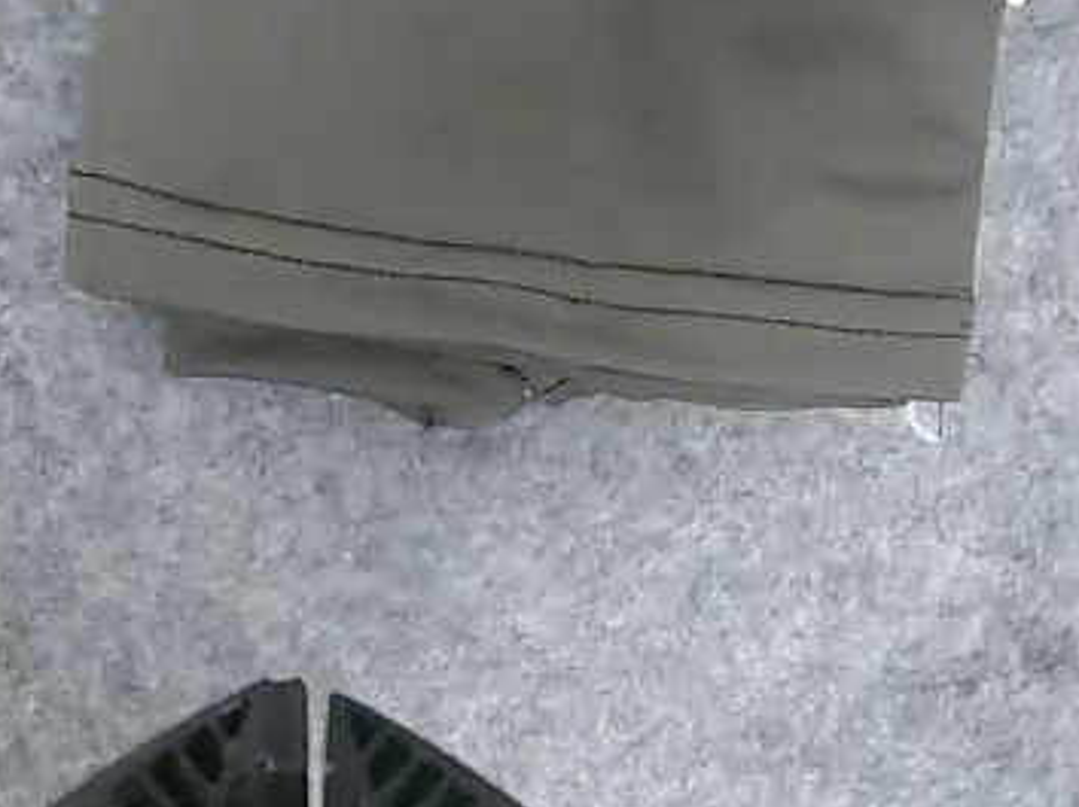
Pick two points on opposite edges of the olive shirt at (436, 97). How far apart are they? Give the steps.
Physical size ~ 15.1 cm
Edges: (83, 97), (989, 97)
Size in pixels = 989 - 83 = 906 px
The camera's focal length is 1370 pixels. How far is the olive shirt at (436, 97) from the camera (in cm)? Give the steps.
Distance = focal length * physical size / size in pixels = 1370 * 15.1 / 906 = 22.8 cm
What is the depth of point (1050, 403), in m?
0.287
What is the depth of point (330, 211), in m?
0.231
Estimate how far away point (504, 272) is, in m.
0.235
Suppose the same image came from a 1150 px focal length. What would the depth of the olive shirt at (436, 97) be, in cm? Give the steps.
Distance = focal length * physical size / size in pixels = 1150 * 15.1 / 906 = 19.2 cm
